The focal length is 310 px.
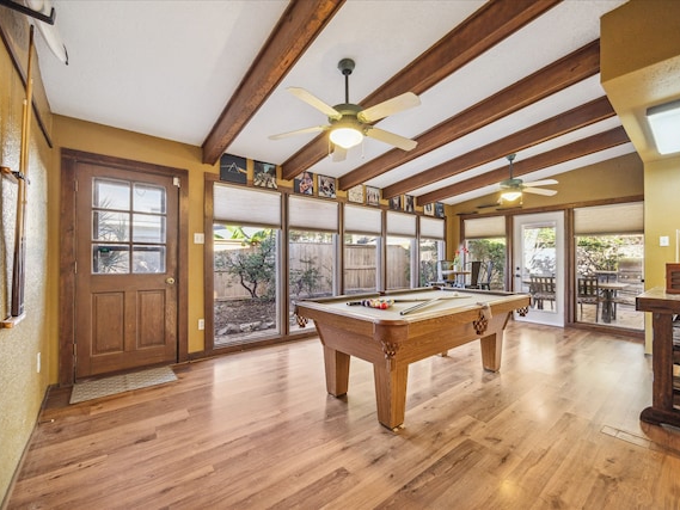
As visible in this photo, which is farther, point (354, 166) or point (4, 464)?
point (354, 166)

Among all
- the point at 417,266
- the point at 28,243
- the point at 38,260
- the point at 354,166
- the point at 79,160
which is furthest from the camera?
the point at 417,266

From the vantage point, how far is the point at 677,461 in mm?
1766

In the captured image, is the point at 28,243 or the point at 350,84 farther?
the point at 350,84

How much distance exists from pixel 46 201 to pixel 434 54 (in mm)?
3457

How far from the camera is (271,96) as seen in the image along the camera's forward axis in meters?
2.85

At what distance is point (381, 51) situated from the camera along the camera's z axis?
2.35 m

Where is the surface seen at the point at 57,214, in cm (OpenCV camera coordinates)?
(-261, -38, 294)

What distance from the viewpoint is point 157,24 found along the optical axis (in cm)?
202

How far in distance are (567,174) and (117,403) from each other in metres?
6.90

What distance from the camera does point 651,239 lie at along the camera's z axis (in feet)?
12.0

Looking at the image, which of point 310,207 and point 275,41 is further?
point 310,207

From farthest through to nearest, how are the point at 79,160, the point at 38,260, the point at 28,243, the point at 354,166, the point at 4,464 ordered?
the point at 354,166 > the point at 79,160 > the point at 38,260 > the point at 28,243 > the point at 4,464

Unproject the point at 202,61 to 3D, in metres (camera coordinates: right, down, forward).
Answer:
(-1.03, -1.45, 2.36)

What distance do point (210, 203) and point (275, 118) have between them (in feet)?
4.29

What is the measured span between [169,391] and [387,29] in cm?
341

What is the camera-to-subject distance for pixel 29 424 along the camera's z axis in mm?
2032

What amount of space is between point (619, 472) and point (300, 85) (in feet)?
11.2

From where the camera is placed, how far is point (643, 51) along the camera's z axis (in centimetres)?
199

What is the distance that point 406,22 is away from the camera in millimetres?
2111

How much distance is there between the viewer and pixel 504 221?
6.13 metres

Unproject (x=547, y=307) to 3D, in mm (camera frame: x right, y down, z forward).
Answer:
(3811, 963, 5616)

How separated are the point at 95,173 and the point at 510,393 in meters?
4.40
